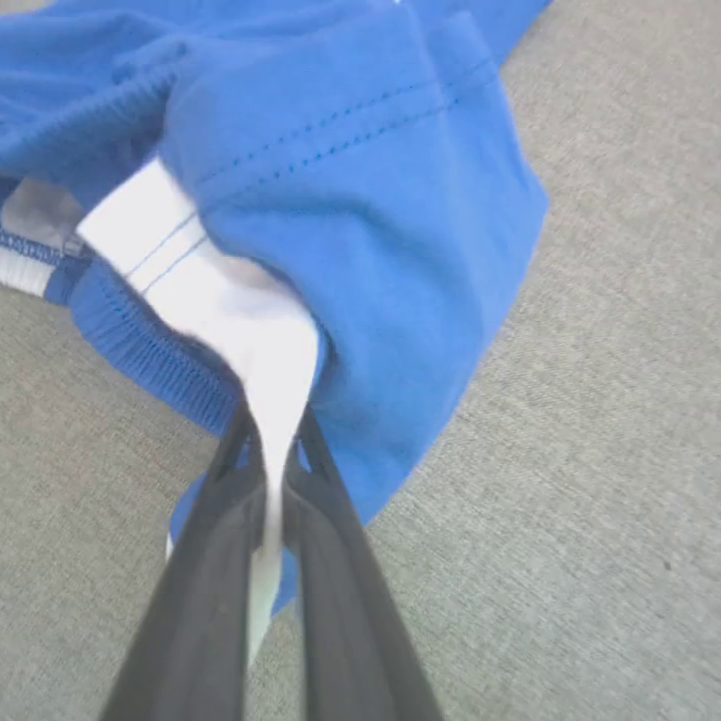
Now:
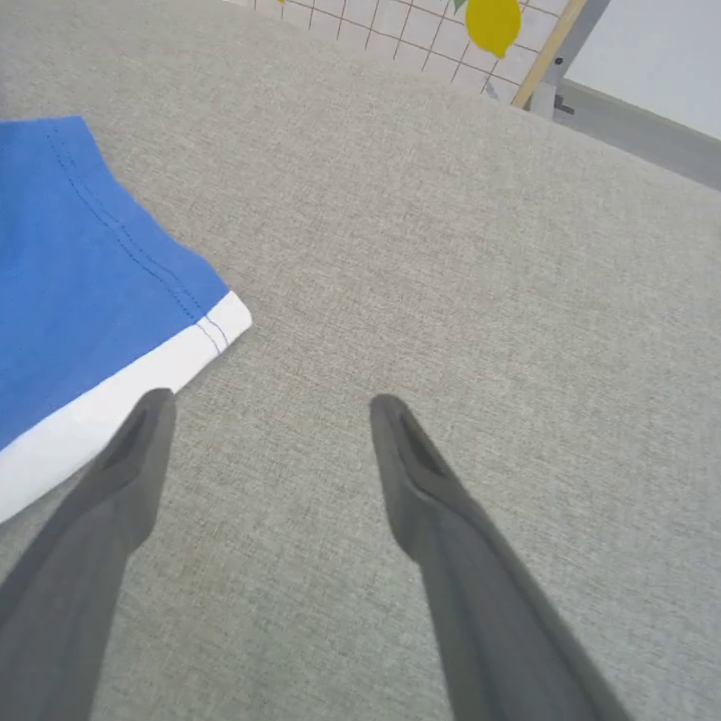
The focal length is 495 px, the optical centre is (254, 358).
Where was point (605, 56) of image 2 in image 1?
out of view
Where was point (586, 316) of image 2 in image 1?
out of view
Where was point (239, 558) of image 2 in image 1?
[550, 490]
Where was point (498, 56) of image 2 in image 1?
out of view
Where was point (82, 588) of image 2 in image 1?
on the gripper
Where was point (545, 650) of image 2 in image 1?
on the gripper
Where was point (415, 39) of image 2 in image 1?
out of view
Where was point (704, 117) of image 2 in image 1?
out of view
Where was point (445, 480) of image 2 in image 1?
on the gripper
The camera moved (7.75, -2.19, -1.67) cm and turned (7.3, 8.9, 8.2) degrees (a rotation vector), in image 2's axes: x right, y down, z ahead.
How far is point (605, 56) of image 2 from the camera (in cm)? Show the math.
Match in image 1: out of view, so can't triangulate
Depth ≈ 79.0 cm
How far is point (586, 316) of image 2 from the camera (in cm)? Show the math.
Match in image 1: out of view, so can't triangulate
Depth ≈ 23.3 cm
